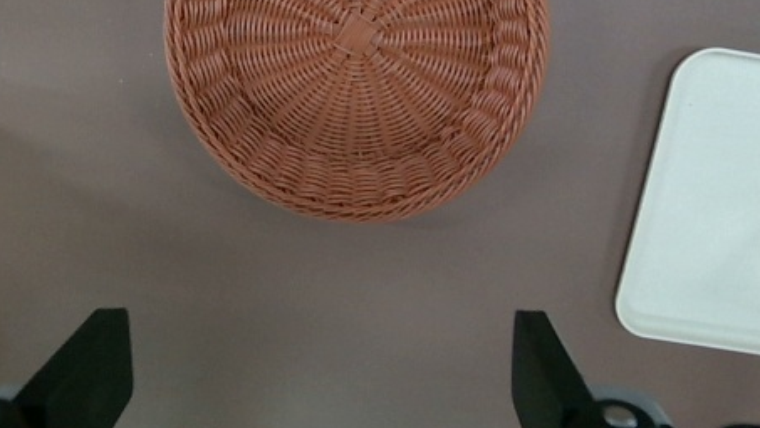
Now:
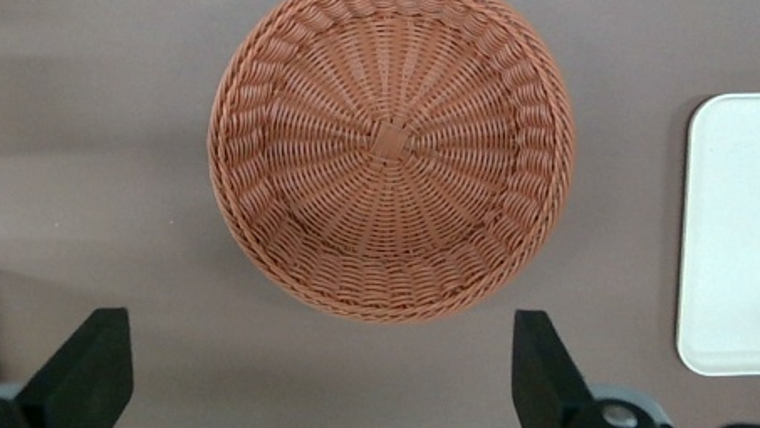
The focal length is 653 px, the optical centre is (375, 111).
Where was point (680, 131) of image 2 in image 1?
[661, 80]
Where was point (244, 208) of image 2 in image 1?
[193, 74]
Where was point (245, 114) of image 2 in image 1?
out of view
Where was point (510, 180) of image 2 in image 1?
[475, 97]
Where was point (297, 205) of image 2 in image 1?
[251, 85]
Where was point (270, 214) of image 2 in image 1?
[221, 87]
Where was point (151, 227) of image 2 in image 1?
[100, 82]
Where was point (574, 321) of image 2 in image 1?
[515, 257]
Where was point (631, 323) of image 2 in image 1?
[573, 270]
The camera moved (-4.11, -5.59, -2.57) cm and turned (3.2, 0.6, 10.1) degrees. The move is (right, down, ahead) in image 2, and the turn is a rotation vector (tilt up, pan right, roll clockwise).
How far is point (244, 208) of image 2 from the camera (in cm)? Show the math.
Same point in image 1: (193, 74)
Lens distortion: small
Without the rotation = (193, 74) rotated by (-3.2, -0.6, -10.1) degrees = (185, 143)
Parallax in y = 143 - 208 = -65 px
Pixels from centre = 143 - 111 = 32 px
Depth = (focal length × move down - pixels from centre × move ahead) / parallax = (653 × (-5.59) - 32 × (-2.57)) / (-65) = (-3650.27 - (-82.24)) / (-65) = -3568.03 / (-65) = 54.9 cm
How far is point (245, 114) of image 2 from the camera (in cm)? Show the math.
Same point in image 1: out of view, so can't triangulate
Depth ≈ 54.0 cm
